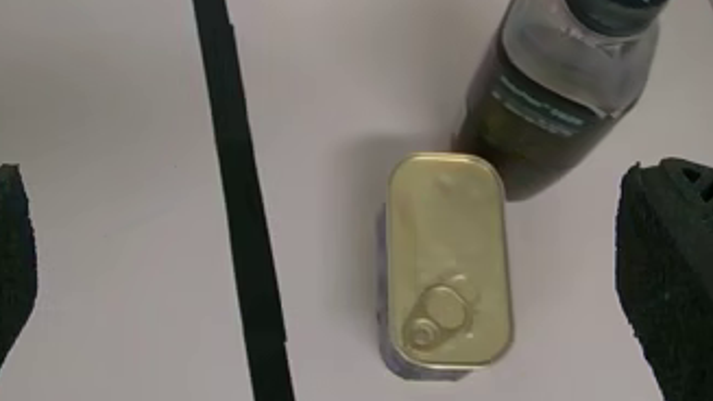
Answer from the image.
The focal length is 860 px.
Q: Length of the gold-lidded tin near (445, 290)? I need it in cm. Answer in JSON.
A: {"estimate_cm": 10.3}
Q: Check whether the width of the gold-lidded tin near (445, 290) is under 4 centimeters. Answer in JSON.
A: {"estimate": false}
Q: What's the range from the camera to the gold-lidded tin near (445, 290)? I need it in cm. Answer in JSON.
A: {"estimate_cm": 38.4}
